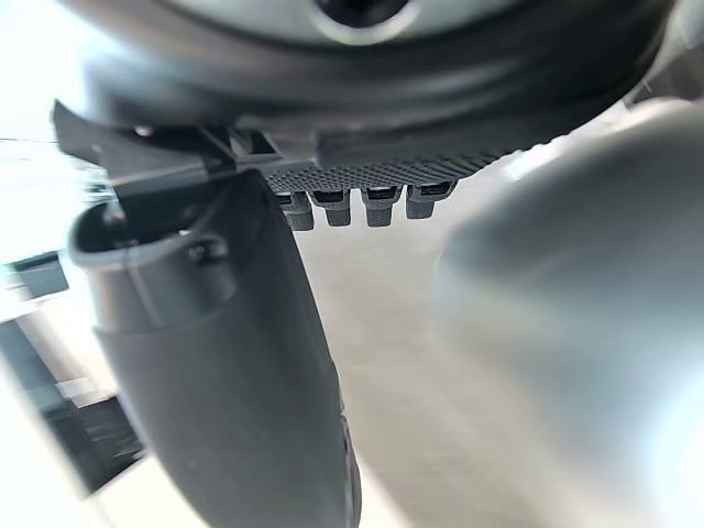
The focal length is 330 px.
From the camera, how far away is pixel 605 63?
0.047 meters

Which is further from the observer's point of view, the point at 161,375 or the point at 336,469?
the point at 336,469

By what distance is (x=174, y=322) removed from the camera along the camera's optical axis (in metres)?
0.047

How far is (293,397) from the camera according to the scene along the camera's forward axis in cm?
6.1

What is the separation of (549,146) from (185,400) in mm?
278

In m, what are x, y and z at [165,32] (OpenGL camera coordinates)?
(-0.022, 0.027, -0.038)

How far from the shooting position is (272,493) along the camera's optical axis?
63 millimetres

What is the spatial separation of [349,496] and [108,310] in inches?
2.69

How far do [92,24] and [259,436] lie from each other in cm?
6.2

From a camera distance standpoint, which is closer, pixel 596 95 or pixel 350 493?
pixel 596 95

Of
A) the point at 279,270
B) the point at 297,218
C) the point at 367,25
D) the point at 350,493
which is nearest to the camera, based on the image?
the point at 367,25

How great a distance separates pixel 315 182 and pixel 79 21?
0.188 feet

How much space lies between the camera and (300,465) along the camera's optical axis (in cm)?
6.5

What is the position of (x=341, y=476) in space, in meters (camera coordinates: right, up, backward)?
(-0.004, -0.048, -0.077)

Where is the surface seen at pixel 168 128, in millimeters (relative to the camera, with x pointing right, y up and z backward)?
(-27, 20, -48)

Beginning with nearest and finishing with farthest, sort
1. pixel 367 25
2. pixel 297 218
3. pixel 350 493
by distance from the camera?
pixel 367 25, pixel 350 493, pixel 297 218

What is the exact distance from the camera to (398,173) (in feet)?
0.278

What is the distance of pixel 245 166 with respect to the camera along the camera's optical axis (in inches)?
2.48

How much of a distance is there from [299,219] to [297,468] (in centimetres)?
9.2

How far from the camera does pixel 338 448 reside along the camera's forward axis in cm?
7.5

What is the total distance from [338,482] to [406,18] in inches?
3.45

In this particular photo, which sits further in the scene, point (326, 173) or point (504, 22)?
point (326, 173)

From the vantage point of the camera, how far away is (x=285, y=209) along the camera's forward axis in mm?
125
